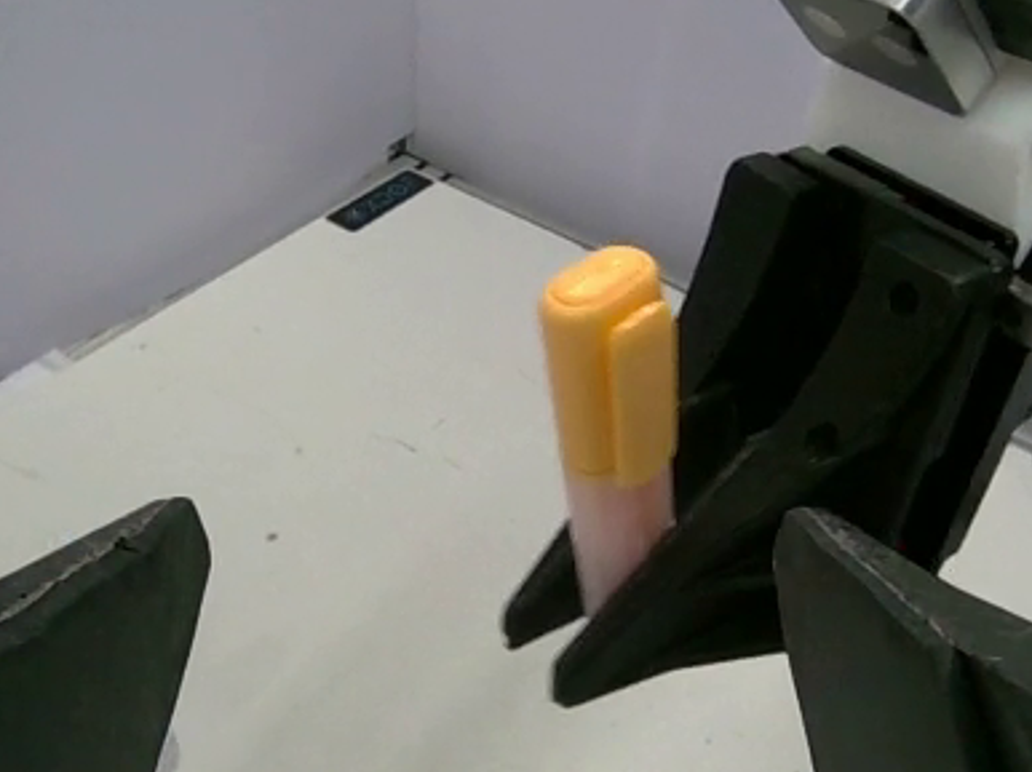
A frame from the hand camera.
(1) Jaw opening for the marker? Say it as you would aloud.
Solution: Two centimetres
